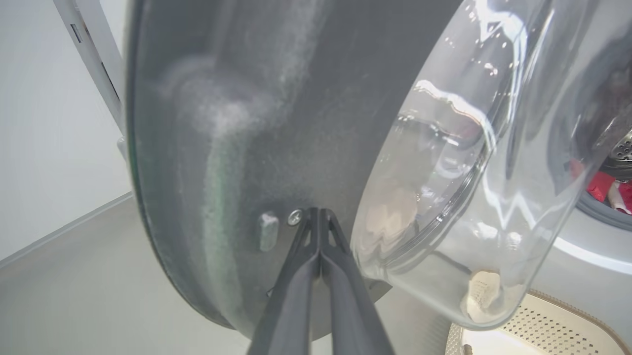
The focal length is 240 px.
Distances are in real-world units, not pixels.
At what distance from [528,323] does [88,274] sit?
0.93m

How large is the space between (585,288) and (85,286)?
3.245ft

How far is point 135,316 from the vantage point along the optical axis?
0.47m

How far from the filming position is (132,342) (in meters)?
0.43

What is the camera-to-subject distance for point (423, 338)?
462 mm

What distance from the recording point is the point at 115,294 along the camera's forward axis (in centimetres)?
49.4

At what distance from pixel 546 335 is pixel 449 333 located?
0.568ft

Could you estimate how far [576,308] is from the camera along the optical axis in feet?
1.25

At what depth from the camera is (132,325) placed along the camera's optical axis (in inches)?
17.86

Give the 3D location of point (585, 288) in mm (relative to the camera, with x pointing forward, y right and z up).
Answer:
(394, 465, -202)

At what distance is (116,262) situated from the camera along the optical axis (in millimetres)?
553

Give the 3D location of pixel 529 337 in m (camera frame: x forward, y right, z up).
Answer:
(0.443, 0.407, -0.319)

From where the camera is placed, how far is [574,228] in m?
0.37

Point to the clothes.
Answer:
[600,184]

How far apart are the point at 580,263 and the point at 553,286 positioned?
7.8 cm
